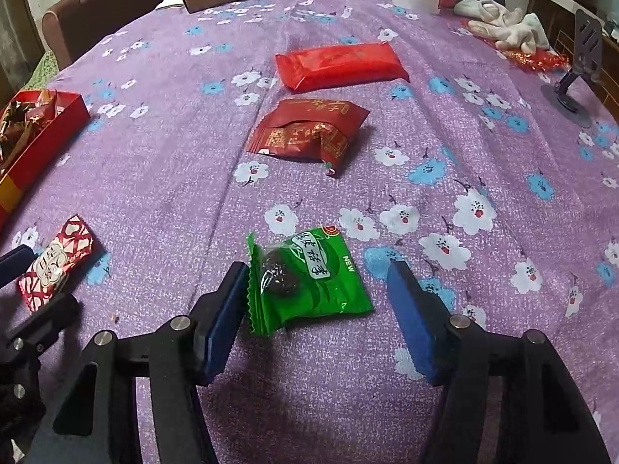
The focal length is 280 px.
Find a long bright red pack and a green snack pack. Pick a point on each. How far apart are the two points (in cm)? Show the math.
Long bright red pack: at (341, 64), depth ≈ 21.8 cm
Green snack pack: at (309, 283), depth ≈ 10.6 cm
Difference in the image plane ≈ 14.7 cm
Depth difference = 21.8 - 10.6 = 11.2 cm
Straight-line distance = √(difference in the image plane² + depth difference²) = √(14.7² + 11.2²) = 18.5 cm
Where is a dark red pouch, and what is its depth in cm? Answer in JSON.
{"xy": [309, 132], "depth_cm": 15.6}
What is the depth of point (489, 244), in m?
0.12
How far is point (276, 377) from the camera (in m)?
0.10
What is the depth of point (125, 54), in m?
0.31
